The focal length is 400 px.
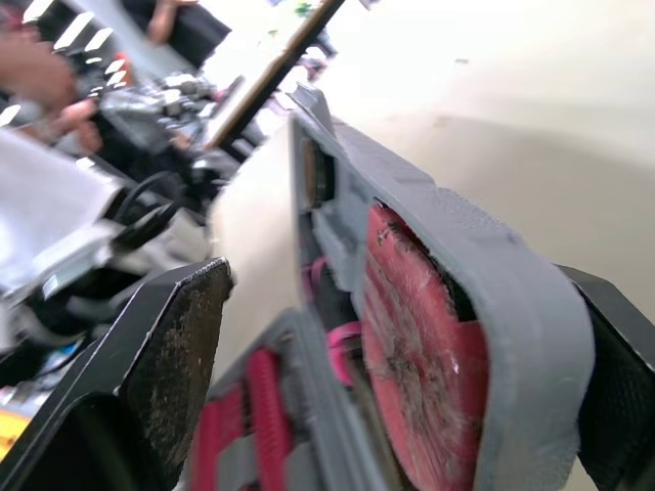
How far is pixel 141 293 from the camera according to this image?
0.072 meters

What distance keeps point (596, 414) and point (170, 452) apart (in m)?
0.070

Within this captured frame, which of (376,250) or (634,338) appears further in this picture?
(376,250)

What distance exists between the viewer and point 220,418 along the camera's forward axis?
0.266m

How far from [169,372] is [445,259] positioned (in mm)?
49

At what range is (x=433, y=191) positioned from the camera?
8.6 cm

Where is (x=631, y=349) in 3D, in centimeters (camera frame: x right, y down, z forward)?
(4.4, 1.5, 5.7)

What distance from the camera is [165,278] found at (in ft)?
0.251

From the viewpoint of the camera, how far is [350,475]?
0.172 m

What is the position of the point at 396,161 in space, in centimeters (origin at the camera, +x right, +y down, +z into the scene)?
(1.9, -2.4, 11.1)

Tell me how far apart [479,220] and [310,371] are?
0.180m

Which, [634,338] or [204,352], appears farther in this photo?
[204,352]

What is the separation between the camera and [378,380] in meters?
0.124

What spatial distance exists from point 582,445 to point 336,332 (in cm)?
14.4

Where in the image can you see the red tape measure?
[425, 358]

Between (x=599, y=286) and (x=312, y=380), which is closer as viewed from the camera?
(x=599, y=286)

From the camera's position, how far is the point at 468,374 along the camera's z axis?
0.060 meters

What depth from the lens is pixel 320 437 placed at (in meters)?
0.198
